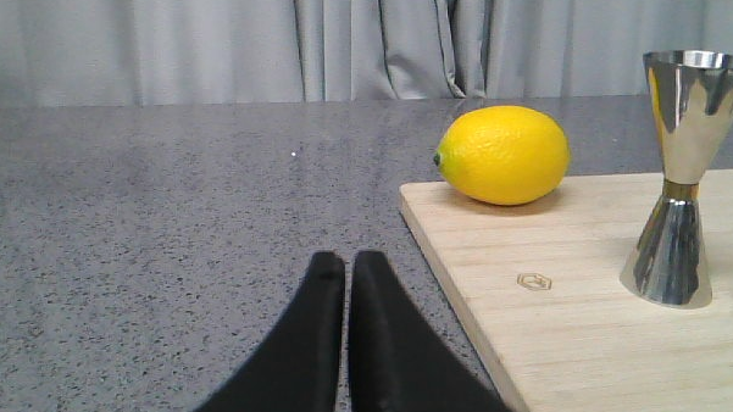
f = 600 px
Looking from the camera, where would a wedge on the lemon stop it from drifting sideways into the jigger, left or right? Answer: right
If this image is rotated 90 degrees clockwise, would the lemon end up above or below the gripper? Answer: below
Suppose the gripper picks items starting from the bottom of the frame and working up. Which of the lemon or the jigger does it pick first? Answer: the lemon
